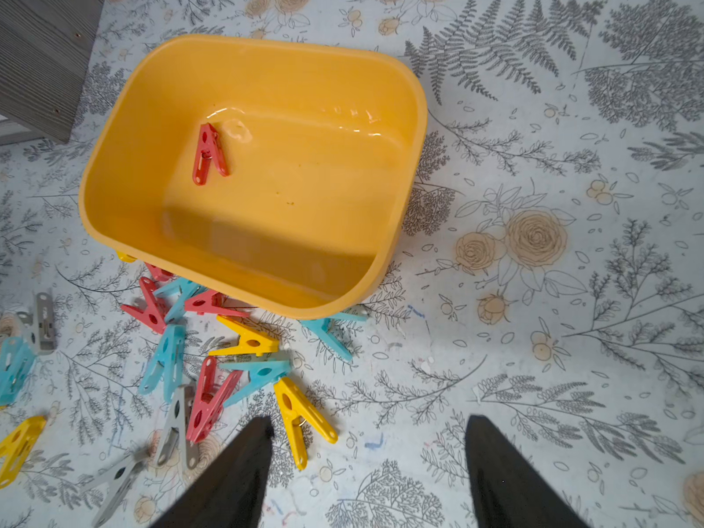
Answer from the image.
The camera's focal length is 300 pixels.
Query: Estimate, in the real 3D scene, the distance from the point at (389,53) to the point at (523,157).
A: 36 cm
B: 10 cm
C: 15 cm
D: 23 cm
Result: C
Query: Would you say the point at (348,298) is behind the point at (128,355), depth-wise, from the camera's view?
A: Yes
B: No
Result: B
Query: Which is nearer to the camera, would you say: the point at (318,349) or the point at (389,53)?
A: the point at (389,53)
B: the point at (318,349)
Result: B
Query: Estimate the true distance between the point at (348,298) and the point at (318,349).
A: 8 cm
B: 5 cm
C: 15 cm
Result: A
